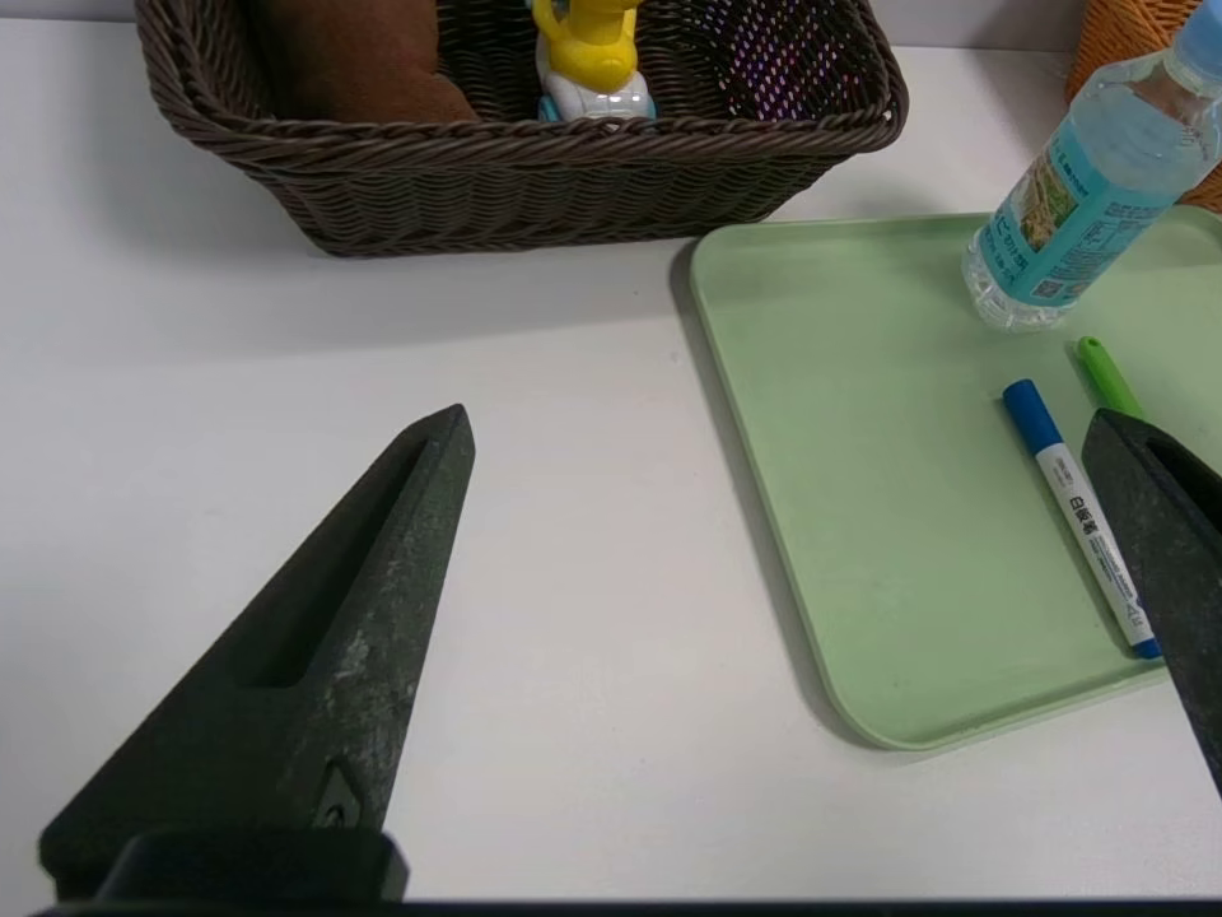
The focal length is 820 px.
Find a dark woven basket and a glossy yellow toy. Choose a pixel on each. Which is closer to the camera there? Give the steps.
Dark woven basket: at (779, 91), depth ≈ 43.9 cm
Glossy yellow toy: at (603, 40), depth ≈ 38.4 cm
Depths: 38.4 < 43.9
Closer: glossy yellow toy
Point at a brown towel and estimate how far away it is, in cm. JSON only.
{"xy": [349, 46], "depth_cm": 33.2}
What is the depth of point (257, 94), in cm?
35.6
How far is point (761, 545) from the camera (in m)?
0.360
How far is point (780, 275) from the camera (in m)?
0.433
